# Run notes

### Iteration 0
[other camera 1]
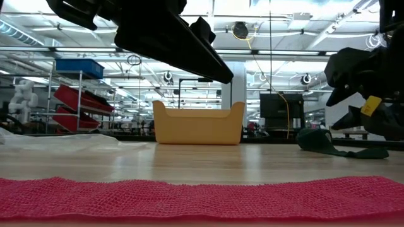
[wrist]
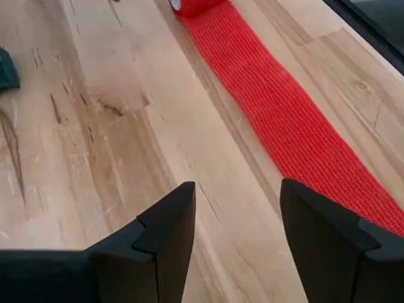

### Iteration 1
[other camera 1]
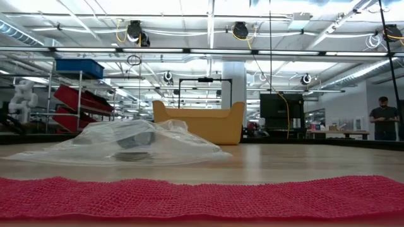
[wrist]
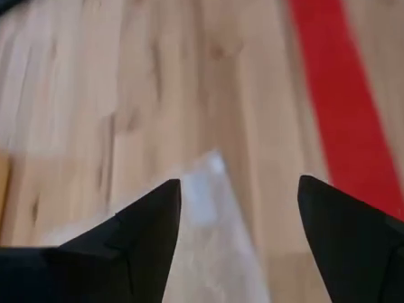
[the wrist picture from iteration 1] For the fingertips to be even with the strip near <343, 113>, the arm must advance 14.9 cm.
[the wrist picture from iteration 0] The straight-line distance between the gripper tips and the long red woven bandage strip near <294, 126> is 11.9 cm.
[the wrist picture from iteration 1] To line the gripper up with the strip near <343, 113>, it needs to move 10.1 cm right.
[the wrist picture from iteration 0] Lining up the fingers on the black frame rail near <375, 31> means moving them 12.9 cm right and 6.0 cm up.
